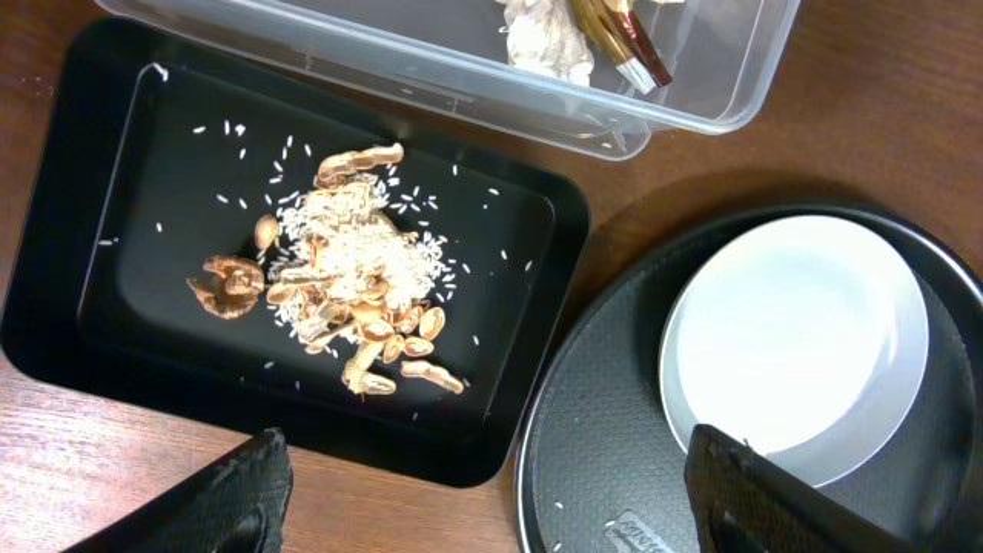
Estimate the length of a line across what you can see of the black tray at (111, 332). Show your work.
Physical span ≈ 27.3 cm
Opposite edges: (37, 183), (541, 358)
Span in the image = √((541 − 37)² + (358 − 183)²) = 534 px
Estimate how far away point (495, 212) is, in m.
0.306
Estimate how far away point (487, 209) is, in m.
0.305
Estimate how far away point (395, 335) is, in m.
0.305
